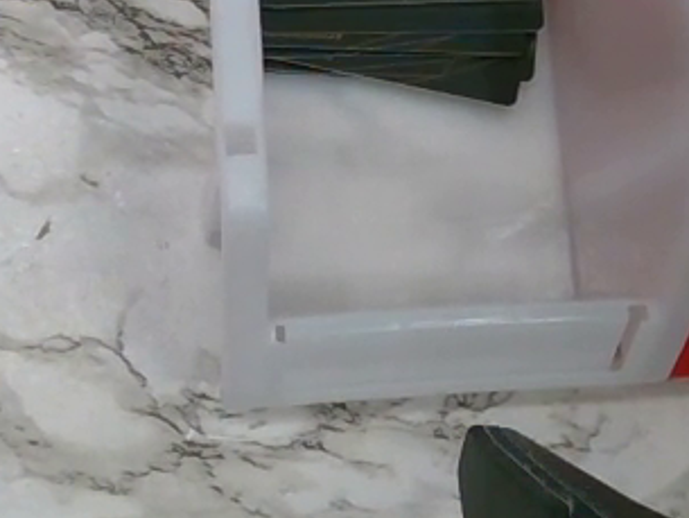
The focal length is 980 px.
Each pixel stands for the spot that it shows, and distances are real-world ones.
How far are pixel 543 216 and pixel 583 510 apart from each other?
20.2 cm

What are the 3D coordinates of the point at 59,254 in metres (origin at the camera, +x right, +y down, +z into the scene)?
(-0.083, -0.001, 0.278)

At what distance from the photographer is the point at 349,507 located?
0.920 ft

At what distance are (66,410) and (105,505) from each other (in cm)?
2.9

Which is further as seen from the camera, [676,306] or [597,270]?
[597,270]

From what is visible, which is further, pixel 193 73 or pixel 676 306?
pixel 193 73

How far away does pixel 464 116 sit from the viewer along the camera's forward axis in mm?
305

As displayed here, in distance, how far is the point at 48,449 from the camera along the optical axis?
26.7 cm

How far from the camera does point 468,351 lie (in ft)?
0.839

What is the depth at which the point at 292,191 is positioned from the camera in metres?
0.291

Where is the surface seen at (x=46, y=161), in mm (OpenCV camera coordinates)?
(-88, -28, 282)

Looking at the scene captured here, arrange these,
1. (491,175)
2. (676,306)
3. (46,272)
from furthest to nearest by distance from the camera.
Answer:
(491,175) > (46,272) > (676,306)

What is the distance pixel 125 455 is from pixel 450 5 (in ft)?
0.533

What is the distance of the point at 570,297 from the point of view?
0.301 meters

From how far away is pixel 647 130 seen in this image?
0.847ft

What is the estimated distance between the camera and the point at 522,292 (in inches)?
11.77

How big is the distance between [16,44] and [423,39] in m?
0.121

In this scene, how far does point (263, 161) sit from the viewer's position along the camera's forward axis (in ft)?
0.702

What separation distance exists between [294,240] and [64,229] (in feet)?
0.221

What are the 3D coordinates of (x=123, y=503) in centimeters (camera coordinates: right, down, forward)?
(-6.3, 6.9, 26.9)

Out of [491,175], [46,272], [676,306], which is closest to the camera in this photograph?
[676,306]

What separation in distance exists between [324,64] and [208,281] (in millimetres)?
73

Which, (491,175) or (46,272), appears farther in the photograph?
(491,175)
